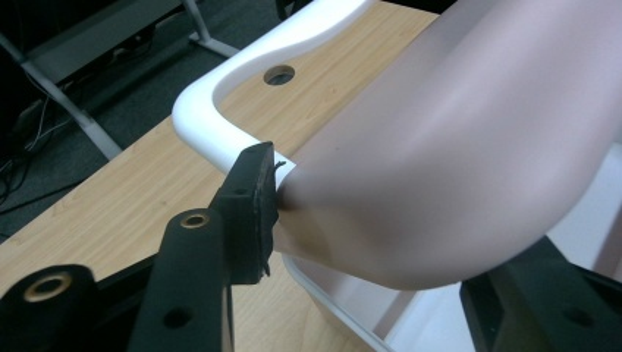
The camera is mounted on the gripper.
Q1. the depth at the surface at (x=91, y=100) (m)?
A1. 1.665

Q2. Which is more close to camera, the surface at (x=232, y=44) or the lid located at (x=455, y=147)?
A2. lid located at (x=455, y=147)

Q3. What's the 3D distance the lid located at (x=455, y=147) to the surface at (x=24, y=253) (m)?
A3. 0.489

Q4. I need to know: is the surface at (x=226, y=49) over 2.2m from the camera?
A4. No.

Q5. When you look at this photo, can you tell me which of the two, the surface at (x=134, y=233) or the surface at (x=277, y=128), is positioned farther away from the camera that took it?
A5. surface at (x=277, y=128)

